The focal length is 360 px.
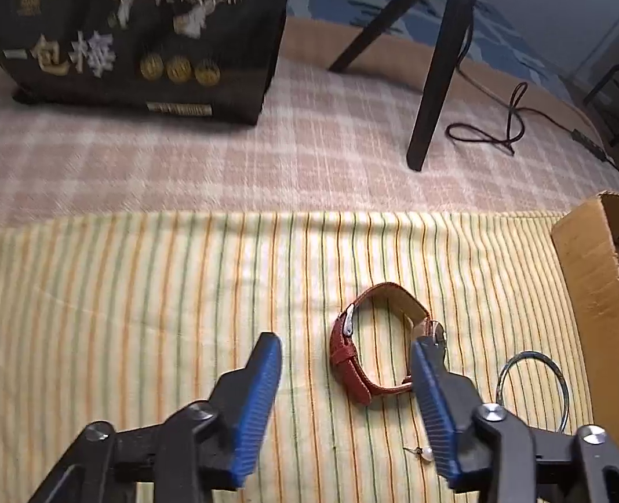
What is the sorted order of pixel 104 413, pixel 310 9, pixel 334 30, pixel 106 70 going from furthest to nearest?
pixel 310 9 → pixel 334 30 → pixel 106 70 → pixel 104 413

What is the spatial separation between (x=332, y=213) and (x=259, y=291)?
0.213 feet

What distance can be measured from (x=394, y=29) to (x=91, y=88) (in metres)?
0.40

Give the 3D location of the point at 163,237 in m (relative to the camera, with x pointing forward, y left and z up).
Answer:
(0.188, 0.081, 0.008)

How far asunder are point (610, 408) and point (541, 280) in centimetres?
12.1

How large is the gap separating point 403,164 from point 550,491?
0.24 metres

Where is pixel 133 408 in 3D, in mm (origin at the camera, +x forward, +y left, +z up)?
(145, 86, -74)

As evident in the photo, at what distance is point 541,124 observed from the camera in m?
0.37

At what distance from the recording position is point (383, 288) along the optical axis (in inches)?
7.47

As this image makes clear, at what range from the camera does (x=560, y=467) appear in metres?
0.06

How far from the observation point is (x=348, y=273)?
0.670 feet

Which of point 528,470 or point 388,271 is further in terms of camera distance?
point 388,271

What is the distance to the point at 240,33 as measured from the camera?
0.598 feet

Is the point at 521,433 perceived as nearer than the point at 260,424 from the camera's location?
Yes

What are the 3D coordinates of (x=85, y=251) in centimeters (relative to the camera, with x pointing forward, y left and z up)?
(17.2, 12.6, 0.0)

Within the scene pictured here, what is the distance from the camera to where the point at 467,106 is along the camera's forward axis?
0.33 m

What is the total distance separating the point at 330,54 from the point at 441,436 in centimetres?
34.3

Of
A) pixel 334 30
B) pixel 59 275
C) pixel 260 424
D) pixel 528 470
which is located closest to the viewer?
pixel 528 470

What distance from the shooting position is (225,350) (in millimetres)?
169

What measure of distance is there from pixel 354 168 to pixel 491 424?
8.10 inches

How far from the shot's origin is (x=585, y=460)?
0.05 m

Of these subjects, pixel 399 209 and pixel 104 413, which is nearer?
pixel 104 413

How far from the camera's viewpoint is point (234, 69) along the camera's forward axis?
19.9 centimetres
